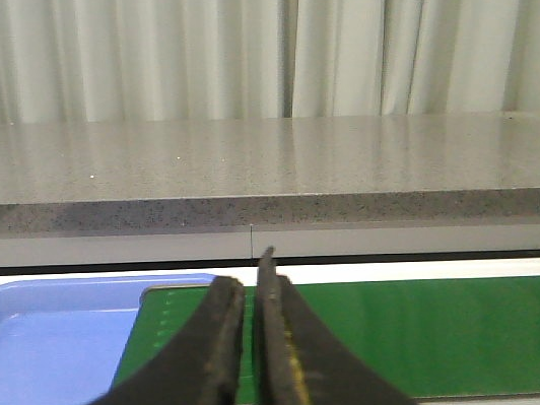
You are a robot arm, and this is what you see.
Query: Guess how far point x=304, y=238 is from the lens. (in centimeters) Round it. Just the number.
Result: 63
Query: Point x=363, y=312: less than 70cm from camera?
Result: Yes.
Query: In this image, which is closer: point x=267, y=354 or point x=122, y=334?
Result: point x=267, y=354
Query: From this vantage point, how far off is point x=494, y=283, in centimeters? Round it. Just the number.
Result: 44
